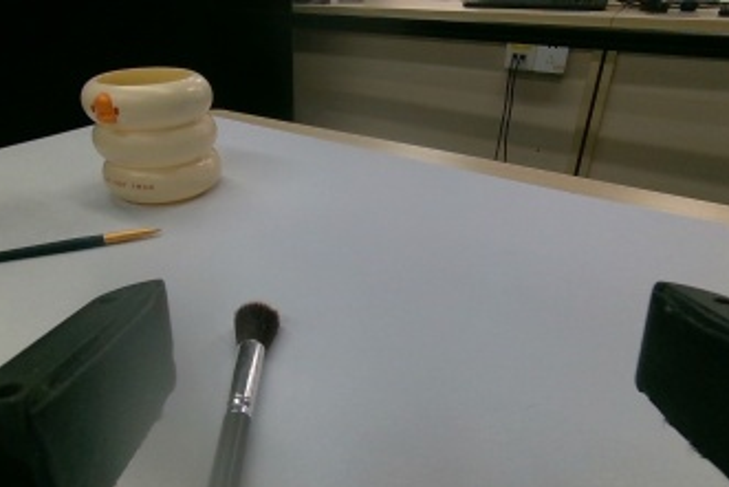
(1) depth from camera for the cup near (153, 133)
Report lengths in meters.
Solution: ~0.379 meters.
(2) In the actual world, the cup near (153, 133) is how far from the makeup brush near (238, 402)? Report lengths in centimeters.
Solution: ~25.8 centimeters.
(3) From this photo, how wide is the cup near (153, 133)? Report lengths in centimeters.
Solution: ~9.6 centimeters.
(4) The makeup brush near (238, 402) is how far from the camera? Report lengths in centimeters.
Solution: ~21.4 centimeters.
